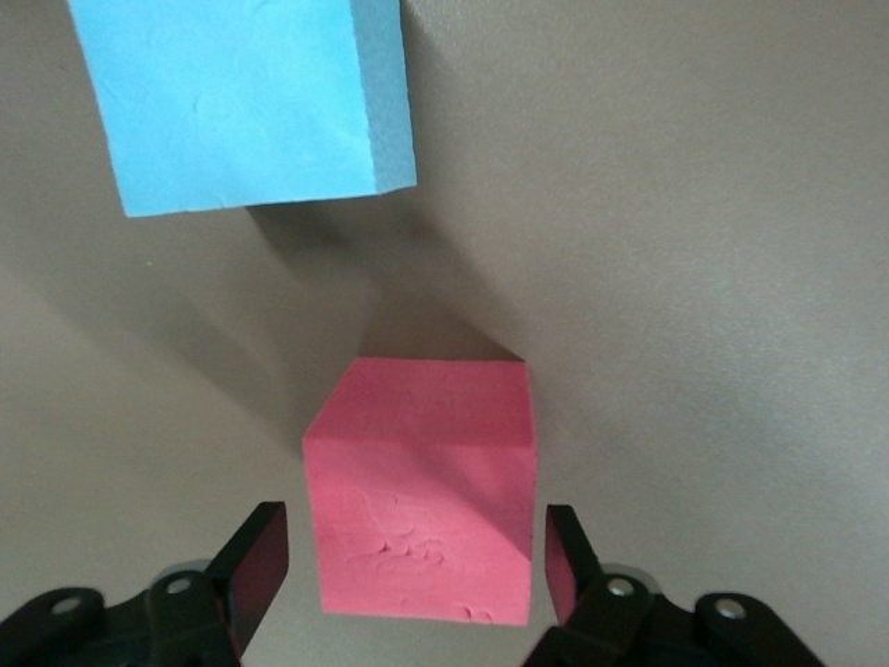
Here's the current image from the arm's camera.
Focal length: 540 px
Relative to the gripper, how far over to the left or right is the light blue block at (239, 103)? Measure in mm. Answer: left: 35 millimetres
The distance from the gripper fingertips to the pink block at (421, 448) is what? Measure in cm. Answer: roughly 4.1 centimetres
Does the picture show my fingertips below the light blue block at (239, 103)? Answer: yes
